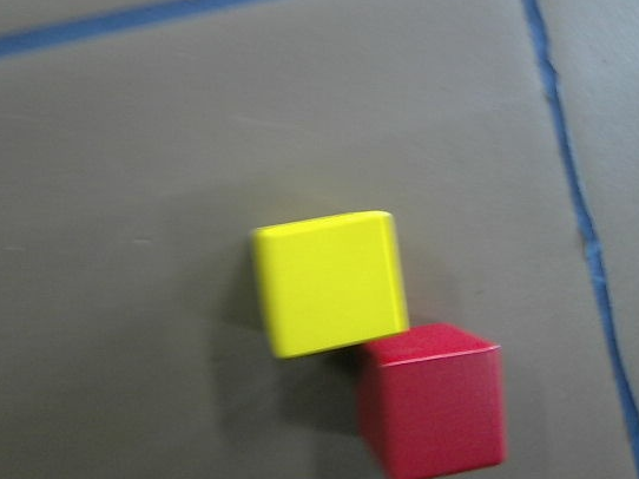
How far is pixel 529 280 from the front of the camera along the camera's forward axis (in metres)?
0.279

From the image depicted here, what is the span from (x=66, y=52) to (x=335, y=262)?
15.0cm

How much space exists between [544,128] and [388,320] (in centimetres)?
14.0

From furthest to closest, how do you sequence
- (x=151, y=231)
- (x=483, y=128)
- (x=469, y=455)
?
(x=483, y=128)
(x=151, y=231)
(x=469, y=455)

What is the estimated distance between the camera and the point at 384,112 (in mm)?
263

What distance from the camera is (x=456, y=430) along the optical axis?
21.5 cm

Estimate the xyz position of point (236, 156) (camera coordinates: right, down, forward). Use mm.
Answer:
(-38, -38, 250)

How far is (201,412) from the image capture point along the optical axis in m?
0.250

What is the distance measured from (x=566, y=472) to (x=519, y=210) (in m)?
0.137

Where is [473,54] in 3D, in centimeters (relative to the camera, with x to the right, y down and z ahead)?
(7.6, -9.1, 27.1)

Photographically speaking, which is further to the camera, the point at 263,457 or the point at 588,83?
the point at 588,83

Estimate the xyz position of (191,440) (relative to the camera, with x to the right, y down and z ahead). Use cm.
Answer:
(-5.8, 9.1, 25.0)

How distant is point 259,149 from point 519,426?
0.618 ft

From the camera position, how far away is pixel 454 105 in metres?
0.269

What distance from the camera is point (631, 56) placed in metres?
0.287

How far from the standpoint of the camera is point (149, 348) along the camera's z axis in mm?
246

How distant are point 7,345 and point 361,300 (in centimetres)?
15.3

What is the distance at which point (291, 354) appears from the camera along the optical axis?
8.11 inches

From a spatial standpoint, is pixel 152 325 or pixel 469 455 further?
pixel 152 325

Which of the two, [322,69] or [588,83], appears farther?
[588,83]

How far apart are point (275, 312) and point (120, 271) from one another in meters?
0.082

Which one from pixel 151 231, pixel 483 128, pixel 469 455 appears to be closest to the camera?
pixel 469 455

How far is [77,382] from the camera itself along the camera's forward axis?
0.240 m
